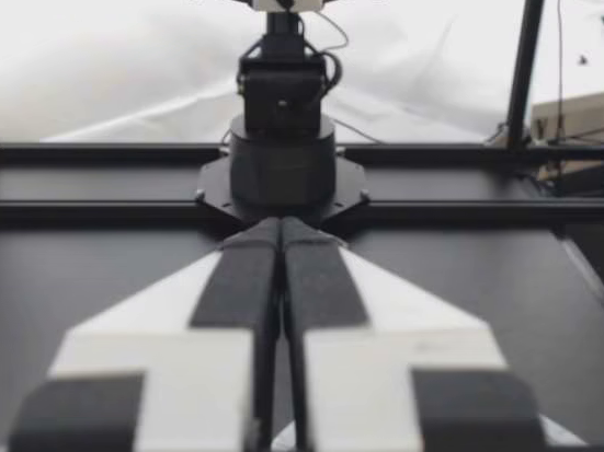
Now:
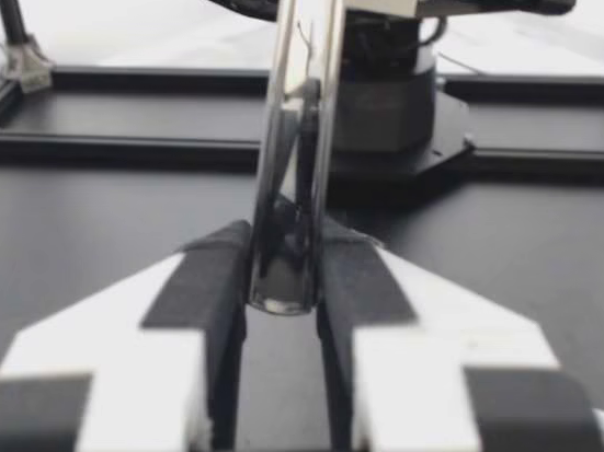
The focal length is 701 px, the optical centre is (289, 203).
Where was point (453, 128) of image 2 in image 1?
[351, 185]
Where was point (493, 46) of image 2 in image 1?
[386, 121]
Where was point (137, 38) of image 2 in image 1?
[72, 119]
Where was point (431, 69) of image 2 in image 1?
[331, 135]
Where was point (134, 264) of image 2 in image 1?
[83, 303]
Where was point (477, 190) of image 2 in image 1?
[375, 235]
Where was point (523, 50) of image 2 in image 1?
[410, 124]
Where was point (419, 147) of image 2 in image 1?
[324, 200]
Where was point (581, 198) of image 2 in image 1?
[457, 237]
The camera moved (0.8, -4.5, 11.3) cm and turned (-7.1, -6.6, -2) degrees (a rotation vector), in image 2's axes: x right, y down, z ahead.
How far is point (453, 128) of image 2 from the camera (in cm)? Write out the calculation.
Match in image 1: (351, 185)
Lens distortion: small
Without the rotation = (351, 185) rotated by (7.1, 6.6, 2) degrees = (437, 100)
Disparity in y = 100 − 128 = -28 px
Pixels from centre = 100 − 203 = -103 px
Depth = (focal length × move down − pixels from centre × move ahead) / disparity = (701 × (-4.5) − (-103) × 11.3) / (-28) = (-3154.5 − (-1163.9)) / (-28) = -1990.6 / (-28) = 71.1 cm
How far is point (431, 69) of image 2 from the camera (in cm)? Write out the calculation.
Match in image 1: (331, 135)
Lens distortion: small
Without the rotation = (331, 135) rotated by (7.1, 6.6, 2) degrees = (419, 47)
Disparity in y = 47 − 69 = -22 px
Pixels from centre = 47 − 203 = -156 px
Depth = (focal length × move down − pixels from centre × move ahead) / disparity = (701 × (-4.5) − (-156) × 11.3) / (-22) = (-3154.5 − (-1762.8)) / (-22) = -1391.7 / (-22) = 63.3 cm
